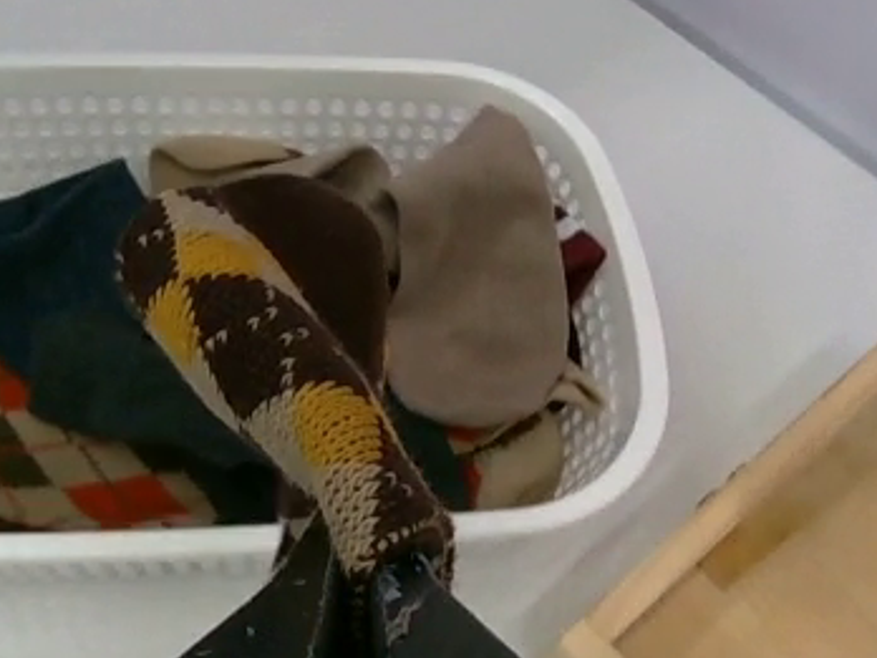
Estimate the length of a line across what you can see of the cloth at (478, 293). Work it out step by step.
Actual size: about 13.8 cm
Edges: (478, 114), (478, 424)
Size in the image = 424 - 114 = 310 px
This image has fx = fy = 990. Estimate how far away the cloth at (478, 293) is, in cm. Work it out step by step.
Distance = focal length * actual size / size in the image = 990 * 13.8 / 310 = 44.1 cm
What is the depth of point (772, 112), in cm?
60.5
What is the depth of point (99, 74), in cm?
44.7
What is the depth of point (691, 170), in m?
0.573
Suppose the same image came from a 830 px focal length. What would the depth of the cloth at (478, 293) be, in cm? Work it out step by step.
Distance = focal length * actual size / size in the image = 830 * 13.8 / 310 = 36.9 cm
